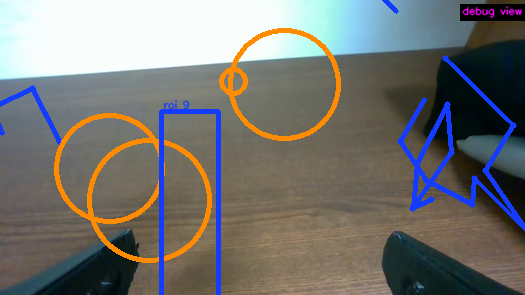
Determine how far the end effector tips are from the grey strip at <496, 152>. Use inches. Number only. 12.9
